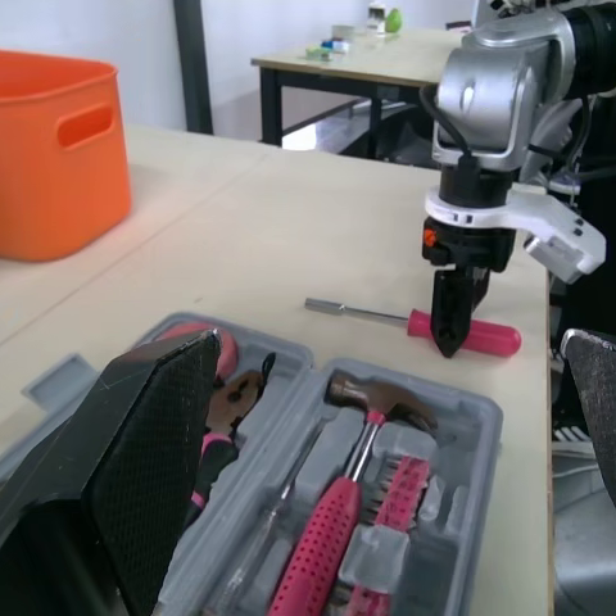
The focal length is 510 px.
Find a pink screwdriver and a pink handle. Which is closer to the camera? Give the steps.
Pink screwdriver: pixel (490, 339), depth ~ 38.3 cm
Pink handle: pixel (308, 580), depth ~ 22.3 cm
Comparison: 22.3 < 38.3
Answer: pink handle
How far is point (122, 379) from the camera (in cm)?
7.1
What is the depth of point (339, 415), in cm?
30.8
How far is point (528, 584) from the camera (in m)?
0.24
